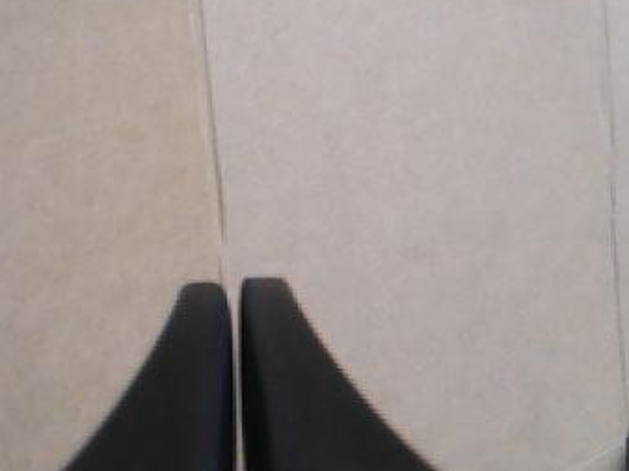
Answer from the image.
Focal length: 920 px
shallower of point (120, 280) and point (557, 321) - Point (120, 280)
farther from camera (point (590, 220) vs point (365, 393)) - Point (590, 220)
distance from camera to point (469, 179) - 30.9 cm
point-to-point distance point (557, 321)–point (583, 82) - 8.7 cm
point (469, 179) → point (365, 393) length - 7.8 cm
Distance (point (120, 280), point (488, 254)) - 14.1 cm
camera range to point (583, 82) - 34.7 cm
